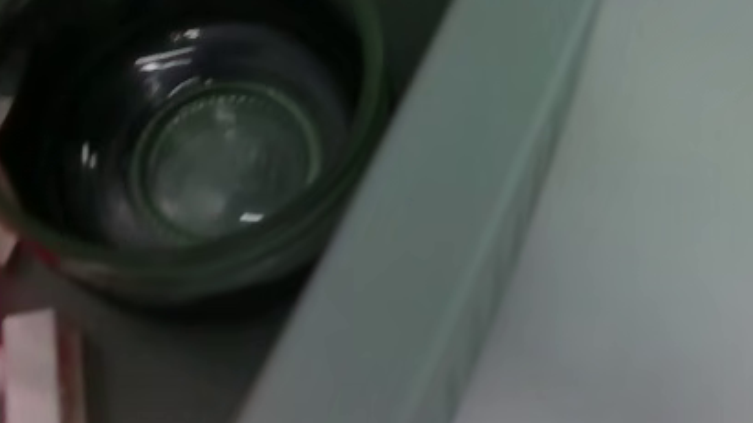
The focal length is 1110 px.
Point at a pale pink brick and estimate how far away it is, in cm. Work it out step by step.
Location: (37, 400)
Endpoints: (4, 400), (85, 400)
Span in pixels = 85 - 4 = 81 px
True span ≈ 1.5 cm
Distance = focal length * true span / span in pixels = 1110 * 1.5 / 81 = 20.6 cm
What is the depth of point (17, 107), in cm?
21.0
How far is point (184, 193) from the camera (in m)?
0.236
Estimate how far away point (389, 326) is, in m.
0.076
